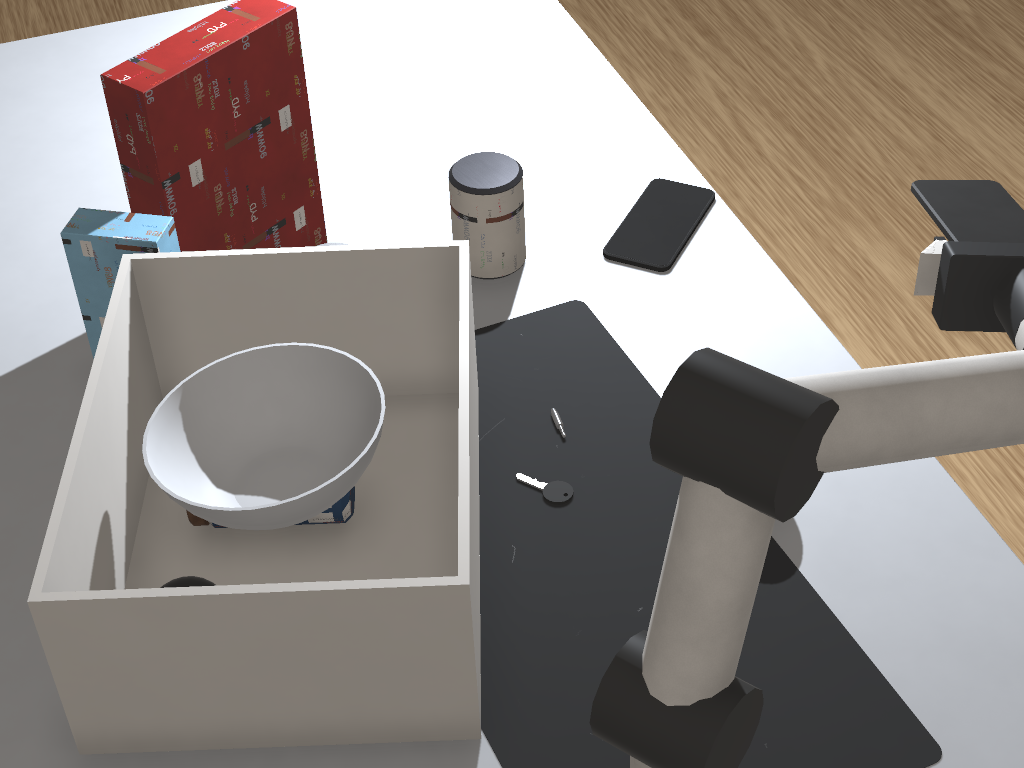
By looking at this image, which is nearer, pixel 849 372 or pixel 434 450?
pixel 849 372

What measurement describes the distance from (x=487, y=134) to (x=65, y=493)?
821 mm

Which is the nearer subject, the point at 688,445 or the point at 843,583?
the point at 688,445

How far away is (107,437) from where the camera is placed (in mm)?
1290

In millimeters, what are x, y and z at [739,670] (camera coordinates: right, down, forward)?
(175, 221, 1243)

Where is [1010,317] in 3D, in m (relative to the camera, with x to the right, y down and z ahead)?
(0.335, -0.045, 1.085)

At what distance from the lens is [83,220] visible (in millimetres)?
1433

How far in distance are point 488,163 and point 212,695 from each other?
0.650 m

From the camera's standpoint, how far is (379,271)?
4.610 ft

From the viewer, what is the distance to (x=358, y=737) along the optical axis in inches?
47.15

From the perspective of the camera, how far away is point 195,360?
146.6 cm

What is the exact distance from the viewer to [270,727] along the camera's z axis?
1188 millimetres

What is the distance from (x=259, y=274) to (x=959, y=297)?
1.974 feet

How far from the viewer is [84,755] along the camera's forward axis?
3.950 ft

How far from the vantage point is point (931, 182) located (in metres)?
1.300

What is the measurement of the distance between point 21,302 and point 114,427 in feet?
1.253

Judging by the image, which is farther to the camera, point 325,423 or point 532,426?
point 532,426
